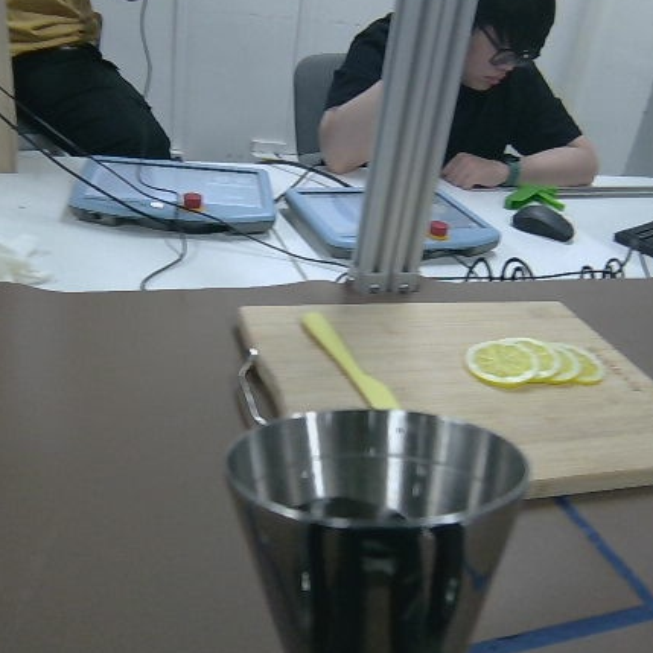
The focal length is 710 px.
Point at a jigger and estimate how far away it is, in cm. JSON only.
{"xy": [407, 527], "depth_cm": 9.1}
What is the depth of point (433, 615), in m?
0.101
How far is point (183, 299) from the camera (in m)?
0.641
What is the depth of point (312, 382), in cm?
52.2
